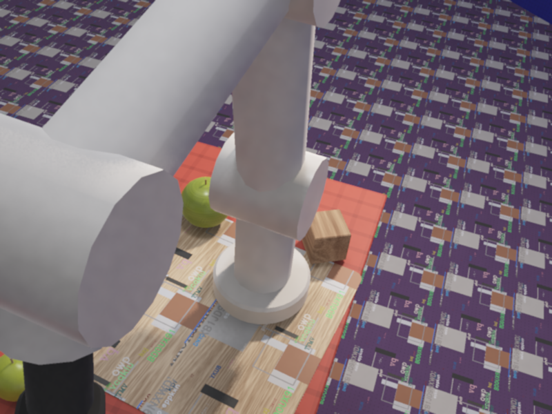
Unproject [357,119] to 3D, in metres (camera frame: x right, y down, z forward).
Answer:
(0.349, -0.372, 2.518)

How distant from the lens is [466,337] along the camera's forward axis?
1737mm

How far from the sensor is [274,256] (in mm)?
764

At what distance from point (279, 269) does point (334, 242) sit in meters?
0.129

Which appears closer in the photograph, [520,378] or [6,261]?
[6,261]

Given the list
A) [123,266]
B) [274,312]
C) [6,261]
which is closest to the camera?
[6,261]

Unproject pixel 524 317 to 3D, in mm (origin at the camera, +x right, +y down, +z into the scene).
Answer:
(760, 337, 1808)

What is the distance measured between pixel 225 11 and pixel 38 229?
0.199 metres

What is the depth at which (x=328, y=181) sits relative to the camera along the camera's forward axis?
1.056 m

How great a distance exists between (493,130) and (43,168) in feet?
8.164

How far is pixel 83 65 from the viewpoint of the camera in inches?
105.16

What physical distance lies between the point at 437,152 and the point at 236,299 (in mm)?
1776

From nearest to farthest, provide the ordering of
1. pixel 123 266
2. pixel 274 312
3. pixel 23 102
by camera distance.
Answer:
pixel 123 266 → pixel 274 312 → pixel 23 102

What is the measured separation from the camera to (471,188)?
2242 mm

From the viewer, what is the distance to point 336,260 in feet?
2.989

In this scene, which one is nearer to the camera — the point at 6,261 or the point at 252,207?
the point at 6,261

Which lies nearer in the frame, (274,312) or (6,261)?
(6,261)

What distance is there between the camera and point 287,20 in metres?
0.505

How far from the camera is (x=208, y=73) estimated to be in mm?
386

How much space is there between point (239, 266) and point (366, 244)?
24.6cm

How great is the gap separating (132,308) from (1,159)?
11.2 centimetres

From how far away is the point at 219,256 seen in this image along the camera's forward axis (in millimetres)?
858

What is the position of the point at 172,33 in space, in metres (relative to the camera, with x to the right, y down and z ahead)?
(-0.067, -0.111, 0.379)
